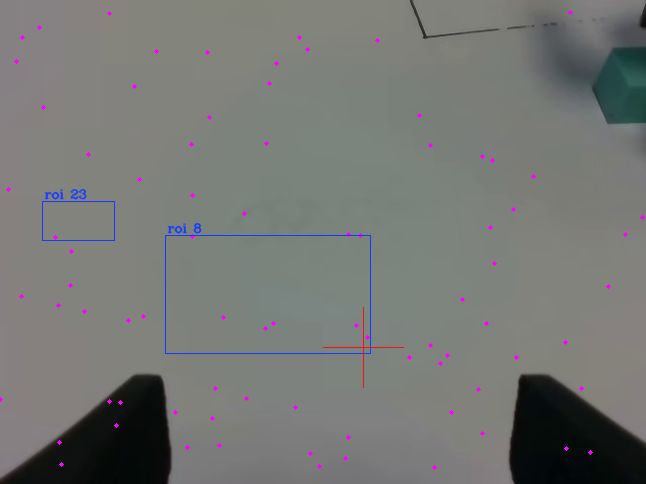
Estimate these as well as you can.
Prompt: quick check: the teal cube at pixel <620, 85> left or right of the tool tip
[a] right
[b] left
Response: [a] right

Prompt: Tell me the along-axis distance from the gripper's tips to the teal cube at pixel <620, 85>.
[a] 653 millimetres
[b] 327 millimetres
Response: [b] 327 millimetres

